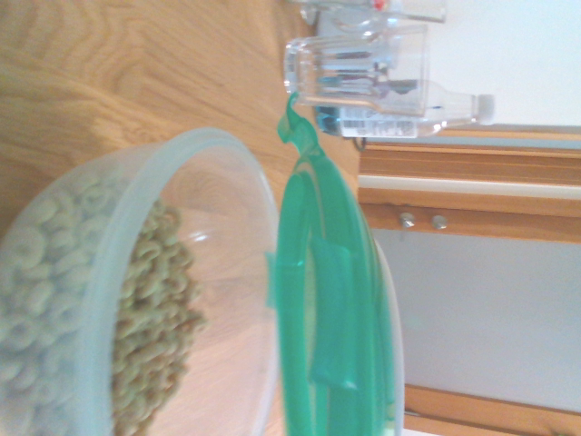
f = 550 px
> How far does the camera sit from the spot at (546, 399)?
I'd estimate 8 ft.
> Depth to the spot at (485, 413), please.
It's about 8 ft away.
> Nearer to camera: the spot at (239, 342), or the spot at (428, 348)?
Pretty sure it's the spot at (239, 342).
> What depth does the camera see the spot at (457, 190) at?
8 ft, roughly.
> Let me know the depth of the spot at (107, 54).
Approximately 1 ft.
